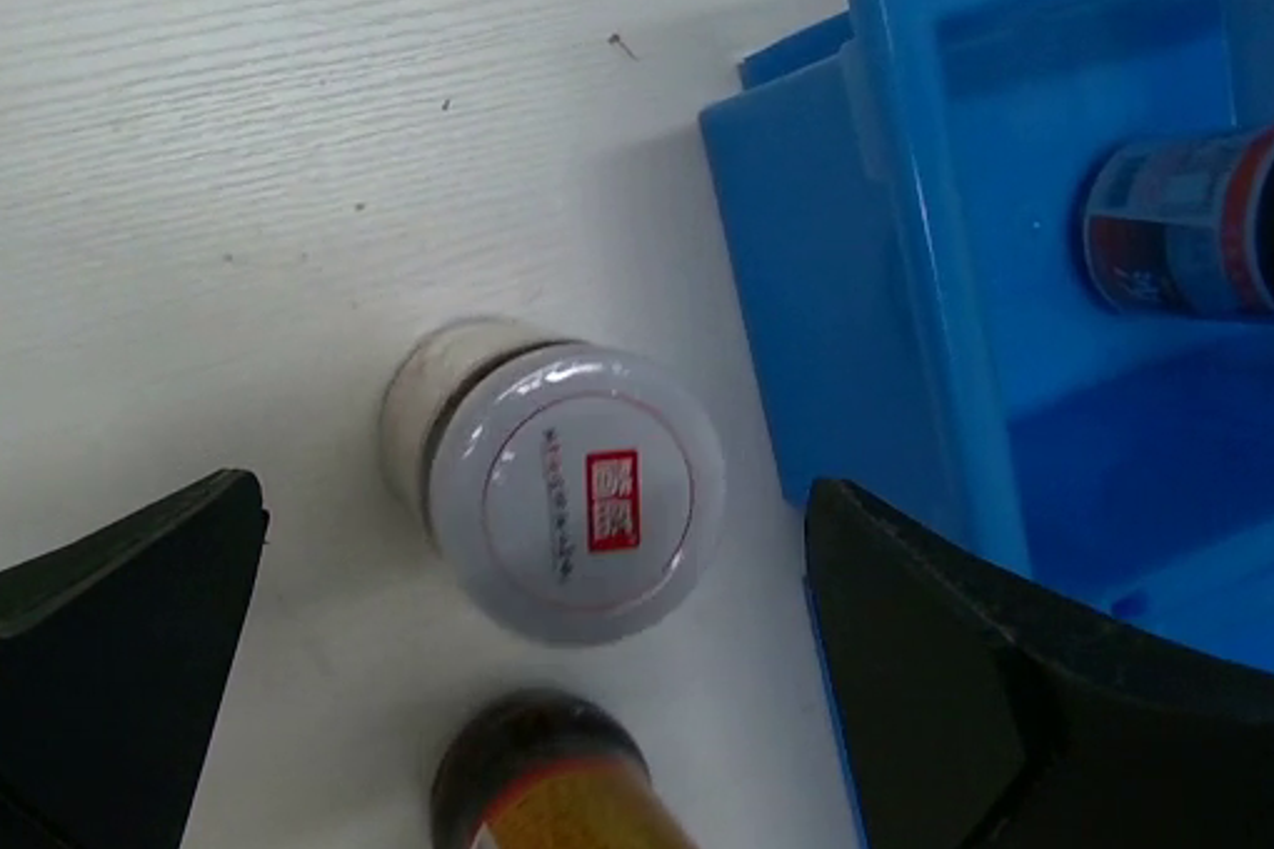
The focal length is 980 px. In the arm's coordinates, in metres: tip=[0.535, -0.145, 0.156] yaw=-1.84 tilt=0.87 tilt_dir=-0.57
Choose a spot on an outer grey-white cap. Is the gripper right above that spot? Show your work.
Outer grey-white cap: at (575, 493)
Going straight down, the gripper lands at: (464, 461)
Error right in the image ≈ 0.022 m
Error up in the image ≈ -0.007 m
Image right, in the arm's axes = (cos(yaw), sin(yaw)) = (cos(-1.84), sin(-1.84)) = (-0.266, -0.964)
Image up, in the arm's axes = (-sin(yaw), cos(yaw)) = (0.964, -0.266)
Move = error right · image right + error up · image up = 0.022 · (-0.266, -0.964) + (-0.007) · (0.964, -0.266) = (-0.013, -0.019) m
Target = tip + move = (0.535, -0.145) + (-0.013, -0.019) = (0.522, -0.164) m
Distance to move = √((-0.013)² + (-0.019)²) = 0.023 m
Lined up (within 0.02 m)? 0.023 ≥ 0.02, so no
